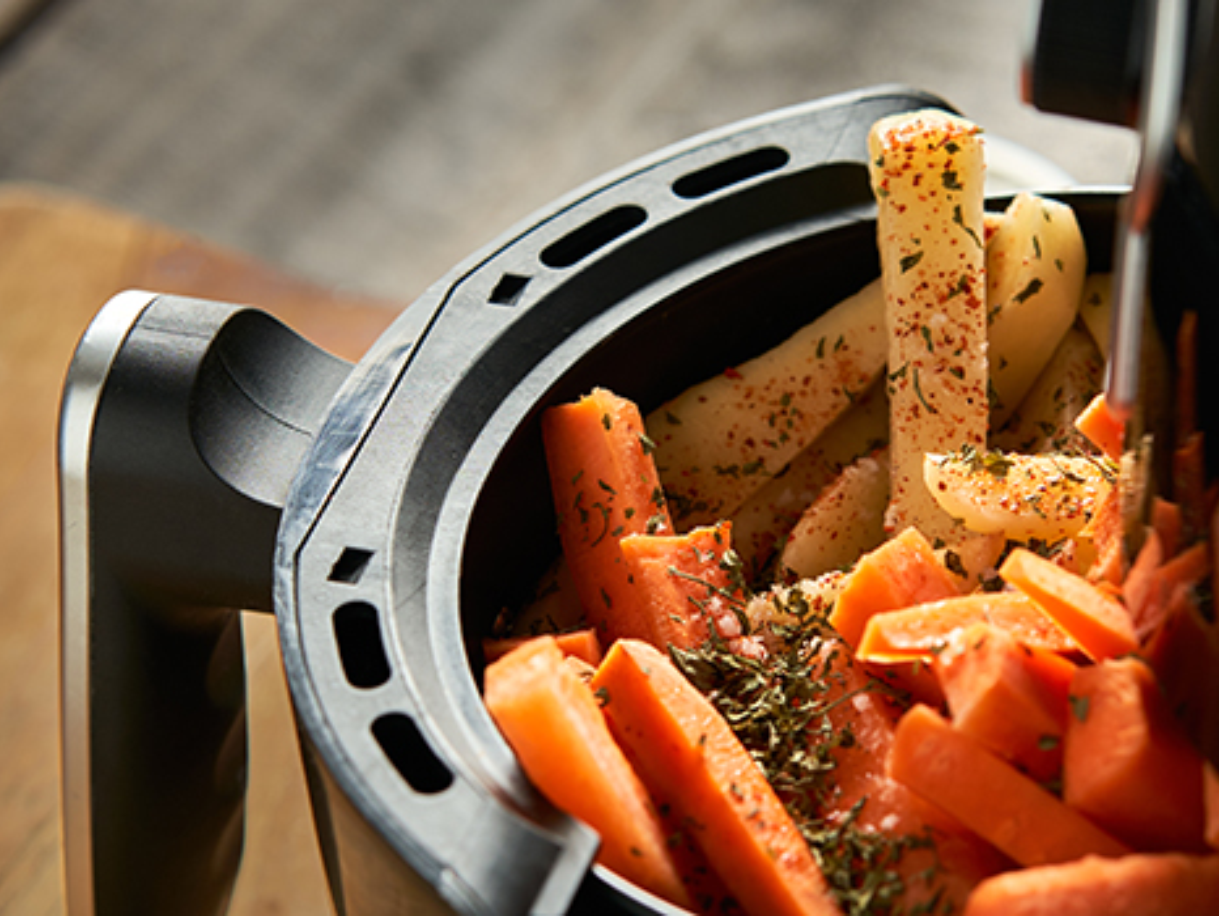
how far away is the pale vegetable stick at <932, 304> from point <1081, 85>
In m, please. about 0.081m
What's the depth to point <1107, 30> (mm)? about 361mm
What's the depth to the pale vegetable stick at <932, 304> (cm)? about 44.2cm
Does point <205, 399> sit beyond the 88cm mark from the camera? no
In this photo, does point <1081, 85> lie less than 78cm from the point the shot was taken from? yes
